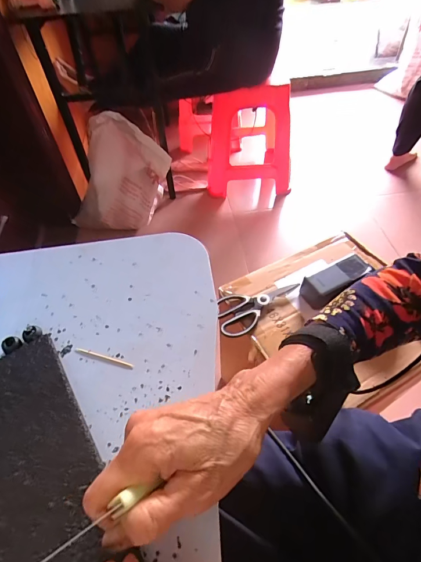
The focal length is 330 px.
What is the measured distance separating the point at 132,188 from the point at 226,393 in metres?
1.269

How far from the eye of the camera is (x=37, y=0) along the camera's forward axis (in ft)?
3.364

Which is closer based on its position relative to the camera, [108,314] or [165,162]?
[108,314]

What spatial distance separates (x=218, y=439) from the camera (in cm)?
20.3

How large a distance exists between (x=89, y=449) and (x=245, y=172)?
1.552m

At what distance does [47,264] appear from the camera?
39.2cm

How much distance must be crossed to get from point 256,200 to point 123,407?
1.637 meters

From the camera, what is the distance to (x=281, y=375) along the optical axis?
0.235 metres

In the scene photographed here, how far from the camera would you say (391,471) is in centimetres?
33.5

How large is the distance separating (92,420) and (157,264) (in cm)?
17.6

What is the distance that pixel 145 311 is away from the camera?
349mm

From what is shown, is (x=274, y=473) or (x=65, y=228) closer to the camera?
(x=274, y=473)

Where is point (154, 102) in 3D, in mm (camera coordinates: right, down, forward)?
(-257, -811, 1486)

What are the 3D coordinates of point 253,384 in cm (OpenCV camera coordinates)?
(3.0, 7.2, 23.2)

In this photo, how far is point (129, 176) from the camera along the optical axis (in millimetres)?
1334

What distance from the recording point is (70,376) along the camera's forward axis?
312mm

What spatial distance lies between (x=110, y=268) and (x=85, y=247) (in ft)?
0.166

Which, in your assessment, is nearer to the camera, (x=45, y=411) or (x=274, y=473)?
(x=45, y=411)

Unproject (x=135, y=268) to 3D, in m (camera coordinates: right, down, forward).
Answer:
(-0.087, -0.015, 0.386)

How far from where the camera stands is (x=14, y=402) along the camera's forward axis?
289 millimetres

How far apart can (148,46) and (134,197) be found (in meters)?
0.544

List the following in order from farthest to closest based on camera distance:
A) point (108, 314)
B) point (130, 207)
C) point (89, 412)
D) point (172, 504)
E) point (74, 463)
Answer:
point (130, 207), point (108, 314), point (89, 412), point (74, 463), point (172, 504)

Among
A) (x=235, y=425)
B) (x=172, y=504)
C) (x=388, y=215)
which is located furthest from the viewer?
(x=388, y=215)
